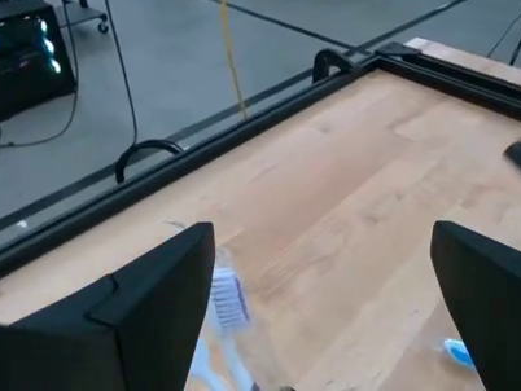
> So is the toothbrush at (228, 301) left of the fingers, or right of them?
Left.
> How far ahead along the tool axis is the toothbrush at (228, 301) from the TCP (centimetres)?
3.4 centimetres.
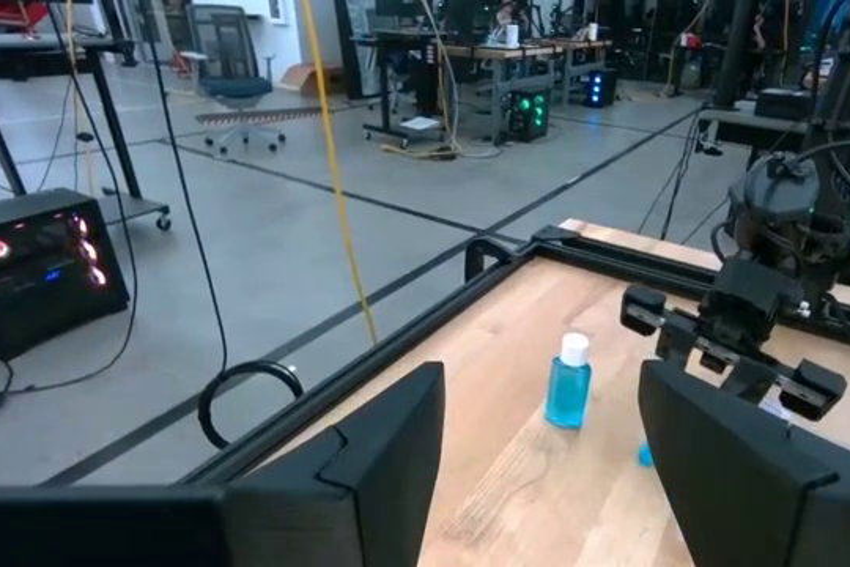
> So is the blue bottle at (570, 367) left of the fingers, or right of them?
Right.
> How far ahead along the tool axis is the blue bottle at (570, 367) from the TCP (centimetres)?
29.1 centimetres.
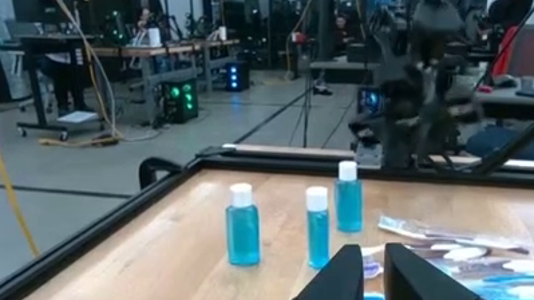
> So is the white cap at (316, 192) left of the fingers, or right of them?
Left.
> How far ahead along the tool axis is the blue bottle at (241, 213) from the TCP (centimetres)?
32.8 centimetres.
